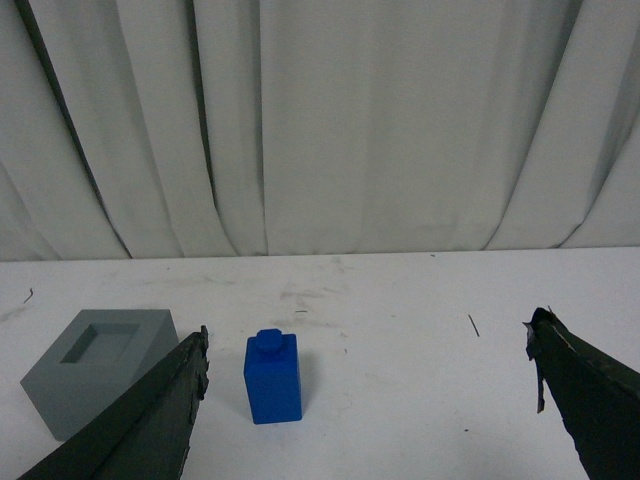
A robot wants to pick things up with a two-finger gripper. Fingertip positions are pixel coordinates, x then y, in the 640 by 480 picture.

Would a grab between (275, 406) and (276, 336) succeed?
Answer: Yes

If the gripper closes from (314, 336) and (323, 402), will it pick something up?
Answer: No

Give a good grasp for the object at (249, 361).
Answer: [[224, 382], [317, 356]]

